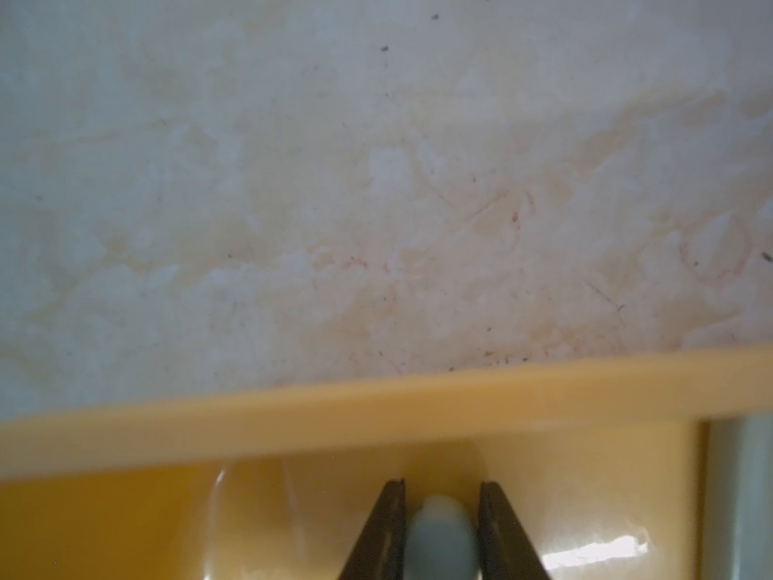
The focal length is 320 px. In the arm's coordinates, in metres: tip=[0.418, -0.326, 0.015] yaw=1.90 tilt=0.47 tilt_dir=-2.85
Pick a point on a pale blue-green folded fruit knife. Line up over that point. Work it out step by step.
Pale blue-green folded fruit knife: at (442, 543)
Going straight down, the gripper lands at: (427, 482)
Gap right in the picture ≈ 0.003 m
Gap up in the picture ≈ -0.005 m
Picture right, in the arm's axes = (cos(yaw), sin(yaw)) = (cos(1.90), sin(1.90)) = (-0.323, 0.946)
Picture up, in the arm's axes = (-sin(yaw), cos(yaw)) = (-0.946, -0.323)
Move = gap right × picture right + gap up × picture up = 0.003 × (-0.323, 0.946) + (-0.005) × (-0.946, -0.323) = (0.004, 0.004) m
Goal = tip + move = (0.418, -0.326) + (0.004, 0.004) = (0.422, -0.322) m
Length of the move = √(0.004² + 0.004²) = 0.006 m
Lined up already (within 0.02 m)? 0.006 < 0.02, so yes
